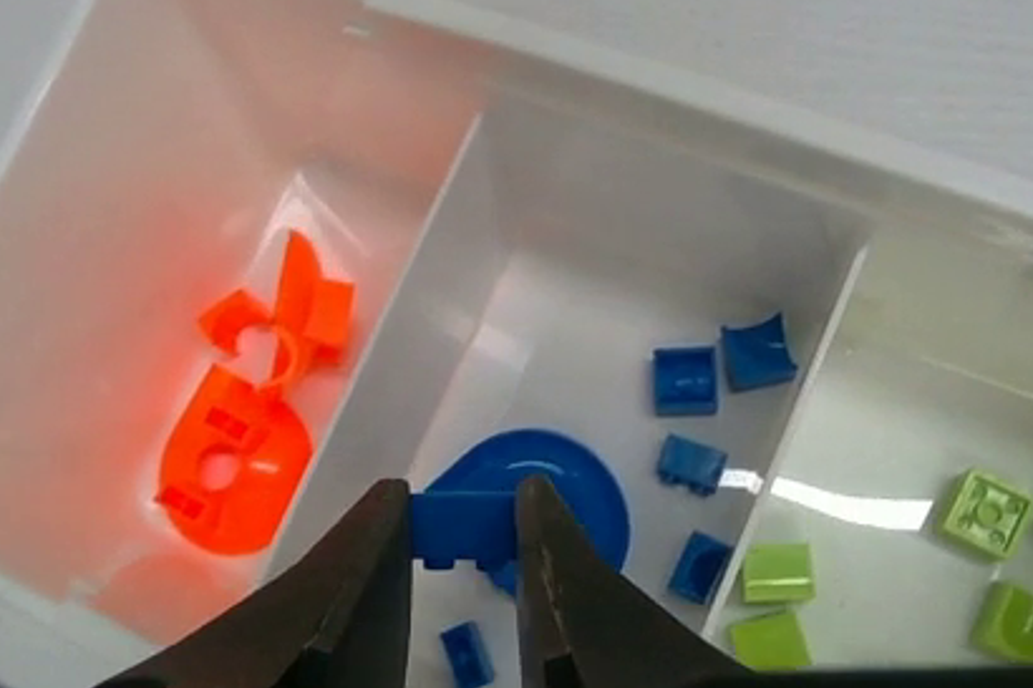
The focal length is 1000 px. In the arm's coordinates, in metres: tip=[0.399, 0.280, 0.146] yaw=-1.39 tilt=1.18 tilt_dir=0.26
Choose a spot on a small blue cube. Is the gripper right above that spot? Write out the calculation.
Small blue cube: pixel (462, 641)
Where the gripper would land: (464, 498)
Error right in the image ≈ -0.025 m
Error up in the image ≈ -0.018 m
Image right, in the arm's axes = (cos(yaw), sin(yaw)) = (cos(-1.39), sin(-1.39)) = (0.180, -0.984)
Image up, in the arm's axes = (-sin(yaw), cos(yaw)) = (0.984, 0.180)
Move = error right · image right + error up · image up = -0.025 · (0.180, -0.984) + (-0.018) · (0.984, 0.180) = (-0.022, 0.021) m
Target = tip + move = (0.399, 0.280) + (-0.022, 0.021) = (0.377, 0.301) m
Length of the move = √((-0.022)² + 0.021²) = 0.030 m
Lined up (within 0.02 m)? 0.030 ≥ 0.02, so no
